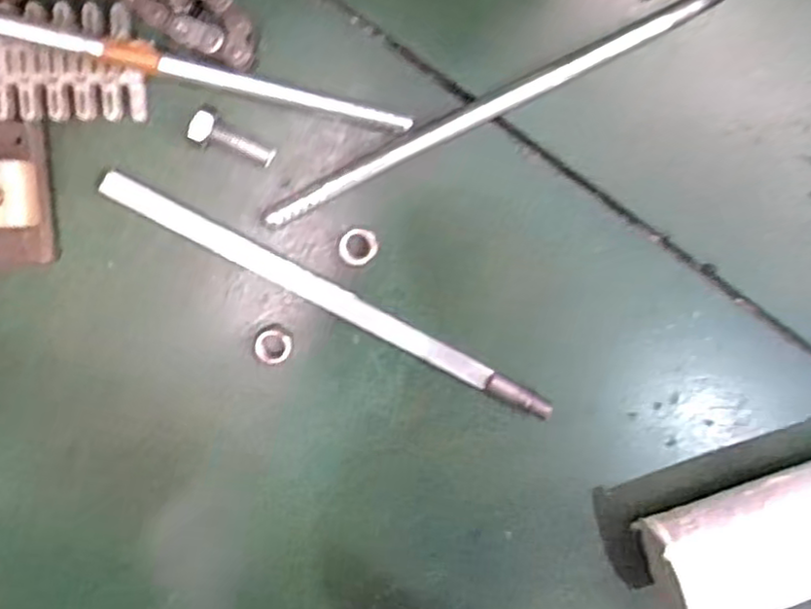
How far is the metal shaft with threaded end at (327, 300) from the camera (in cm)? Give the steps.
Edge pixels: (102, 178), (552, 411)
True span ≈ 25.6 cm
Span in pixels = √((552 − 102)² + (411 − 178)²) = 507 px
Focal length ≈ 710 px
Distance from the camera = focal length × true span ÷ span in pixels = 710 × 25.6 ÷ 507 = 35.9 cm
